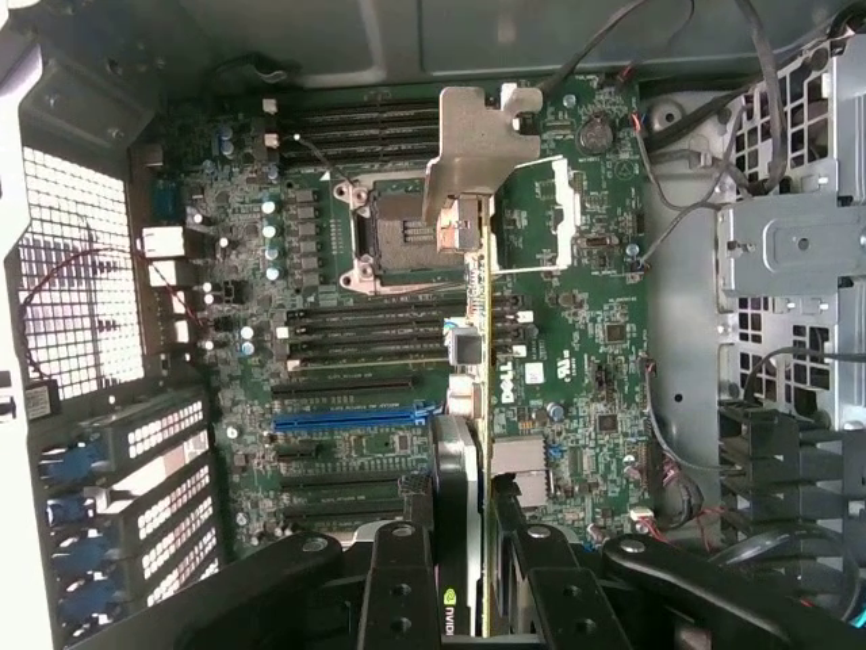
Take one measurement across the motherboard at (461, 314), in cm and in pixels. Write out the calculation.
Physical span ≈ 28.5 cm
Endpoints: (200, 328), (645, 305)
Span in pixels = √((645 − 200)² + (328 − 305)²) = 446 px
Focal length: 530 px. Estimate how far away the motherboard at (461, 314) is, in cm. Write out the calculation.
Distance = focal length × physical span / span in pixels = 530 × 28.5 / 446 = 33.9 cm
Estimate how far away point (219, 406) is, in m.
0.348
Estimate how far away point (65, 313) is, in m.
0.244
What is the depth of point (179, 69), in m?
0.295
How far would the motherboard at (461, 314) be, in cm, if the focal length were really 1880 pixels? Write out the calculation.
Distance = focal length × physical span / span in pixels = 1880 × 28.5 / 446 = 120.1 cm
